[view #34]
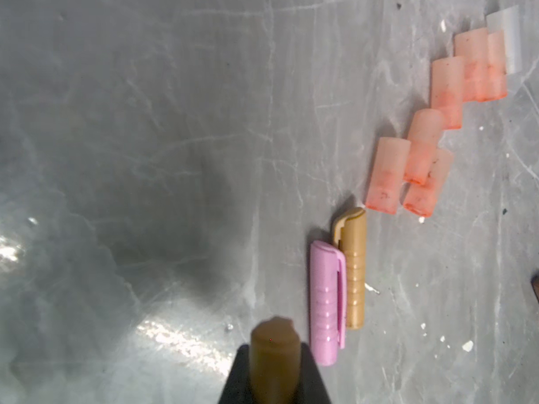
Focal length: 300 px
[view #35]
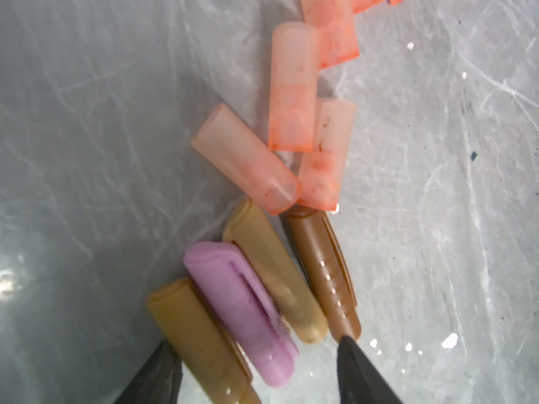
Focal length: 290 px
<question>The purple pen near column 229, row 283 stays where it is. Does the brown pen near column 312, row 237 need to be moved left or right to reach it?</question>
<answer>Left.</answer>
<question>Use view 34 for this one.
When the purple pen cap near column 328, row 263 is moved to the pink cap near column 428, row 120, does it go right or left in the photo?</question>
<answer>Right.</answer>
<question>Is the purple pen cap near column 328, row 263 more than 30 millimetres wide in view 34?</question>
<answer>No.</answer>
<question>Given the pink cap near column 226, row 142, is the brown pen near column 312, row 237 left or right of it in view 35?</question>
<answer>Right.</answer>
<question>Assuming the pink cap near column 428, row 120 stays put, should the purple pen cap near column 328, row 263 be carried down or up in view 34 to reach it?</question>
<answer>Up.</answer>
